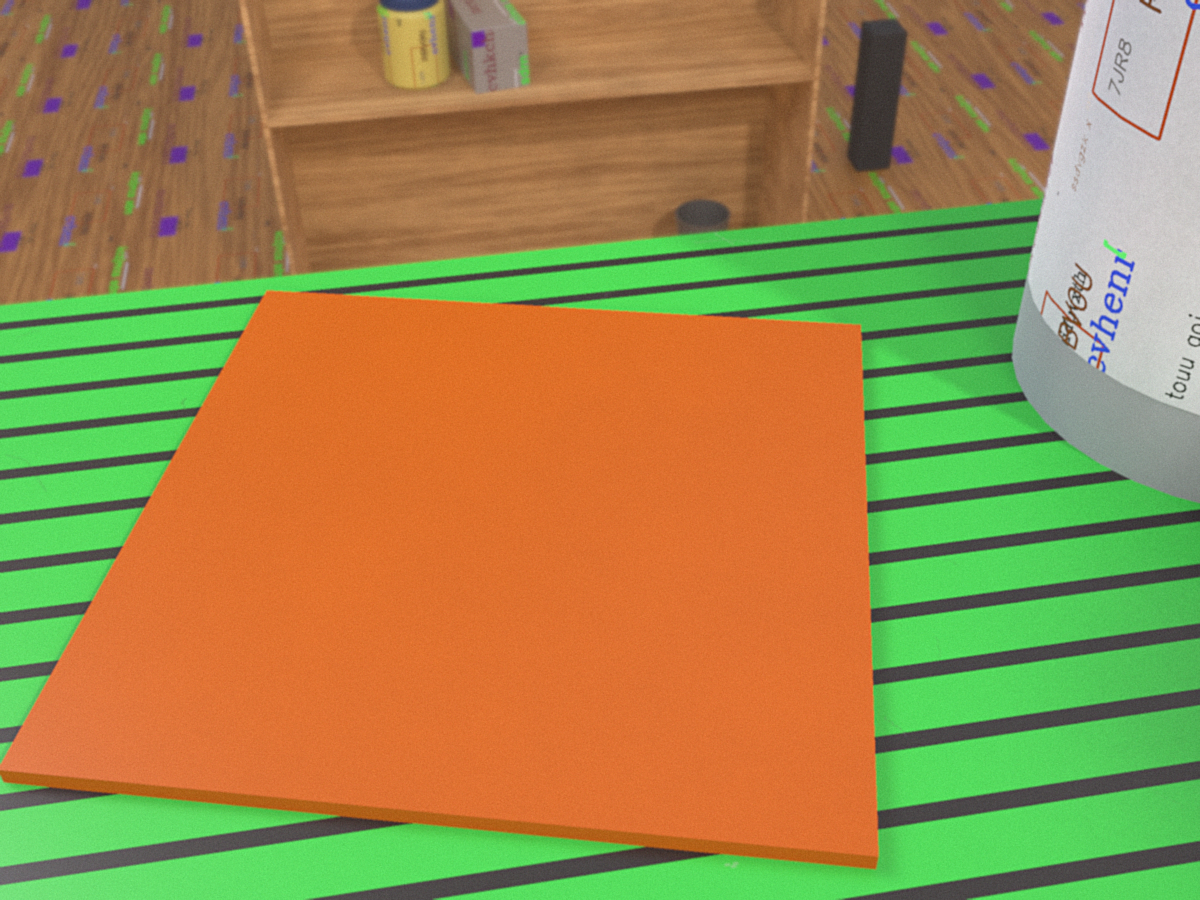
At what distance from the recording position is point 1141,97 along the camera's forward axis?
0.573 ft

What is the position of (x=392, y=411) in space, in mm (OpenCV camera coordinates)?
(-32, -6, 213)

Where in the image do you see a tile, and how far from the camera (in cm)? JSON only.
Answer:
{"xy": [498, 584], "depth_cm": 18.4}

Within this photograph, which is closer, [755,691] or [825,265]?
[755,691]

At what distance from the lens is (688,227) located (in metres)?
1.733

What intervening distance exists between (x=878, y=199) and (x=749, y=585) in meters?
1.838

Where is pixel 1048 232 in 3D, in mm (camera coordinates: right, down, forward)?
(67, -32, 203)

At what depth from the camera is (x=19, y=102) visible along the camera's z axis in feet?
7.301

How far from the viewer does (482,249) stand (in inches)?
71.97

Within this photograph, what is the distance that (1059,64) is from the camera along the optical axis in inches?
89.41

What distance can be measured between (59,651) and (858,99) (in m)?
1.898

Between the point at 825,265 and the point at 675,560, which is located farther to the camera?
the point at 825,265

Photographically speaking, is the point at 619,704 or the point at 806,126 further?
the point at 806,126

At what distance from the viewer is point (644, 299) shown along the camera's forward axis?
9.44 inches

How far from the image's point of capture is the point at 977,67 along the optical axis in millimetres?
2267

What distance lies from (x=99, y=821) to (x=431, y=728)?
1.55 inches

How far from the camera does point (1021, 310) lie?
22.1 centimetres

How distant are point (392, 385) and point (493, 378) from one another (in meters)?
0.016
